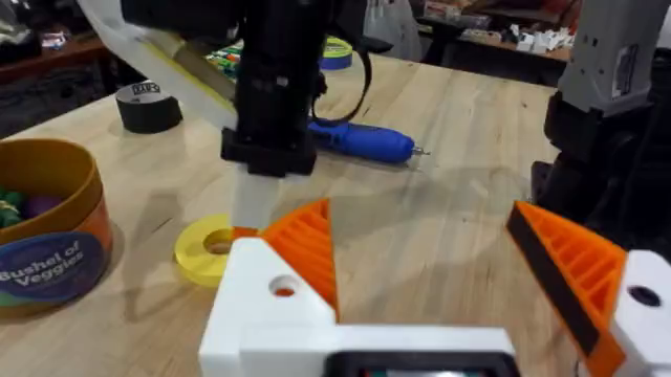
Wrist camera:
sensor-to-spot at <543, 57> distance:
65 inches
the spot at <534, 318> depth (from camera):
14 inches
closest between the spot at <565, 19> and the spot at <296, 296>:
the spot at <296, 296>
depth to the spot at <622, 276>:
6 inches
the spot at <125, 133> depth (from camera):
22 inches
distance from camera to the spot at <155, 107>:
22 inches
